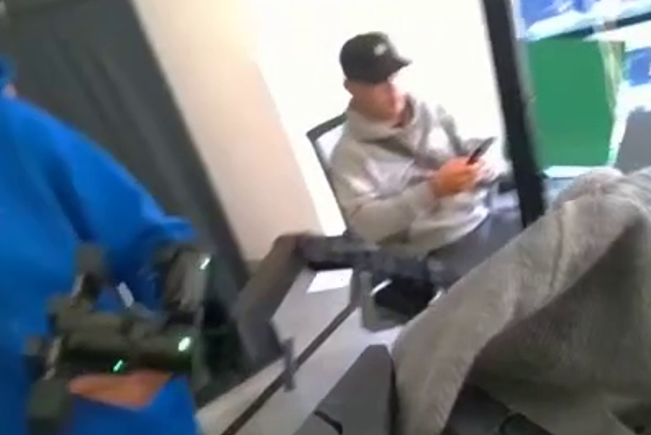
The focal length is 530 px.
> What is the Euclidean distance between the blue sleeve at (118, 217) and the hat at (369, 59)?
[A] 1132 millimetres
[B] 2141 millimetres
[A]
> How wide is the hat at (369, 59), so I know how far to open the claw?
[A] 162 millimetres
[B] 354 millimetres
[A]
